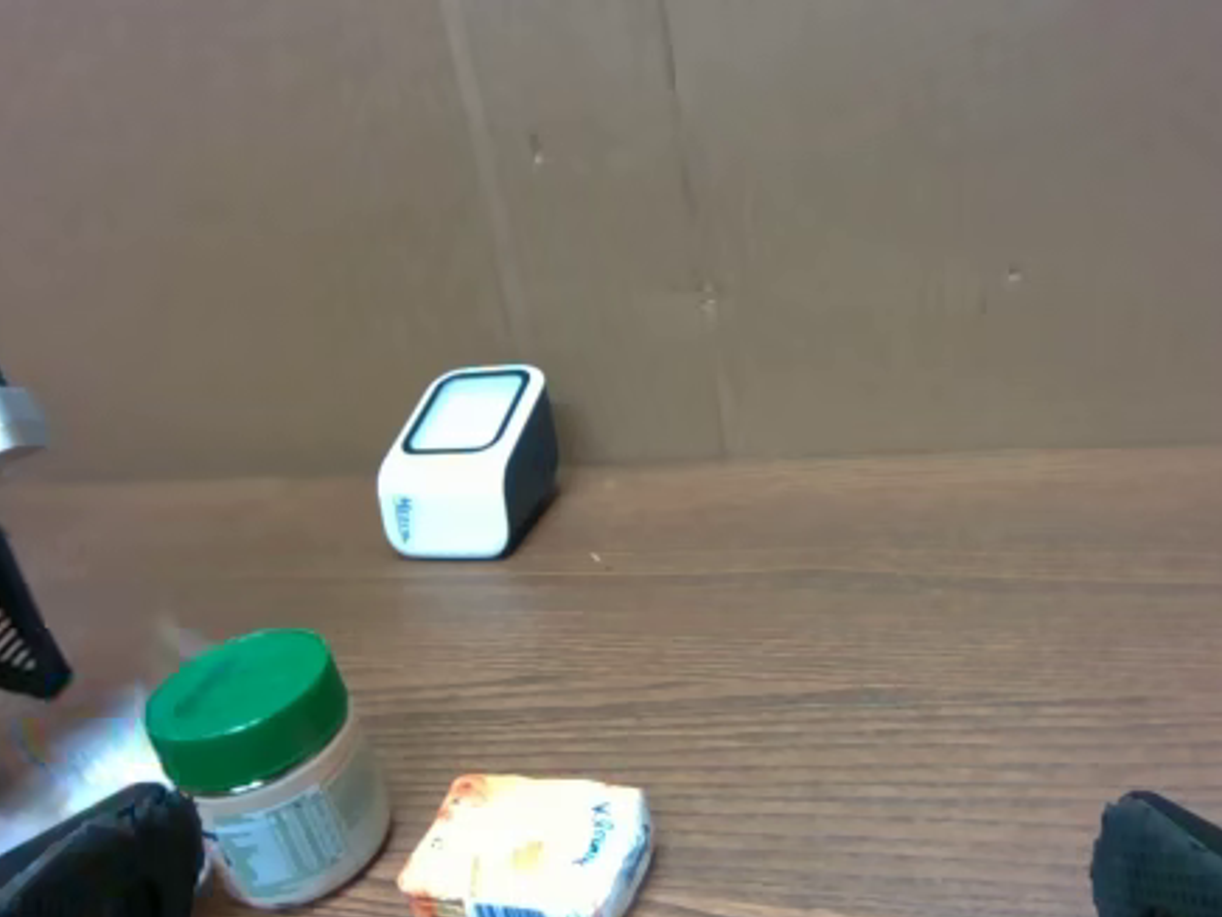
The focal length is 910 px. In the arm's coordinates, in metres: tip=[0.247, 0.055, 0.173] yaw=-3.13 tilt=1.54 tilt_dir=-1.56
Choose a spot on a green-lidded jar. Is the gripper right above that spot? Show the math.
Green-lidded jar: at (264, 752)
Spot straight below the gripper: below the picture
Error right in the picture ≈ -0.156 m
Error up in the picture ≈ 0.169 m
Picture right, in the arm's axes = (cos(yaw), sin(yaw)) = (cos(-3.13), sin(-3.13)) = (-1.000, -0.012)
Picture up, in the arm's axes = (-sin(yaw), cos(yaw)) = (0.012, -1.000)
Move = error right · picture right + error up · picture up = -0.156 · (-1.000, -0.012) + 0.169 · (0.012, -1.000) = (0.158, -0.167) m
Target = tip + move = (0.247, 0.055) + (0.158, -0.167) = (0.405, -0.112) m
Distance to move = √(0.158² + (-0.167)²) = 0.230 m
Lined up (within 0.02 m)? 0.230 ≥ 0.02, so no
